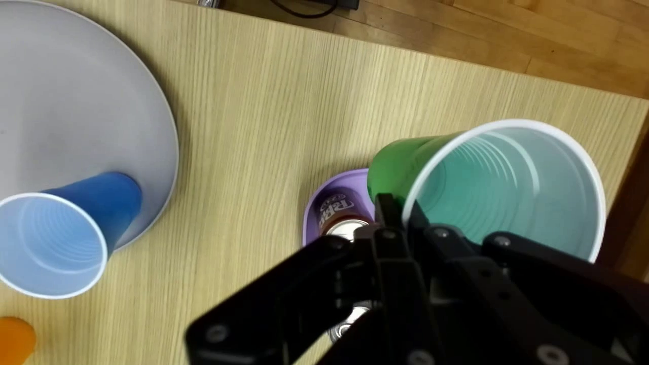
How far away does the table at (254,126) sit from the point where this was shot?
40.6 cm
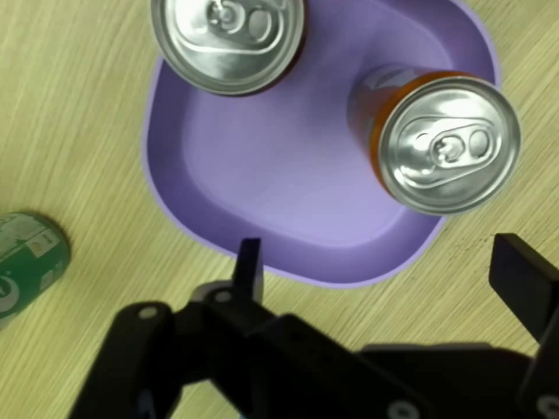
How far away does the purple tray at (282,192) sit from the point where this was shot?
28.4 cm
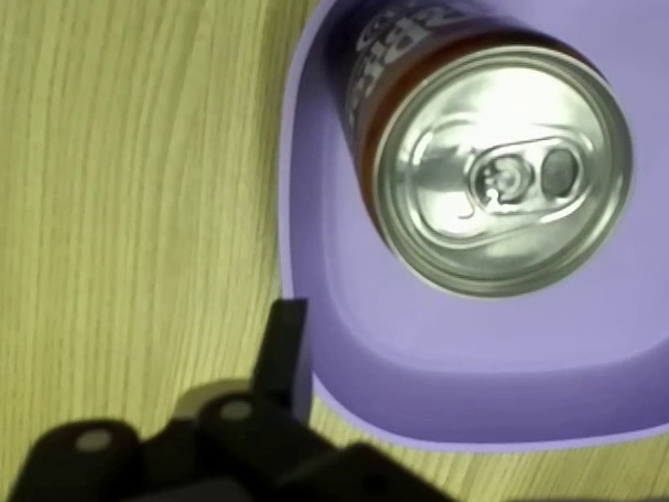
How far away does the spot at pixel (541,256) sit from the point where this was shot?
16.8 cm
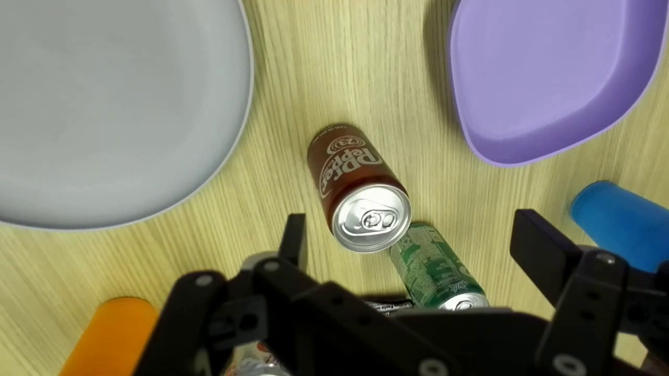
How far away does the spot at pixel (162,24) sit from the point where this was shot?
26.2 cm
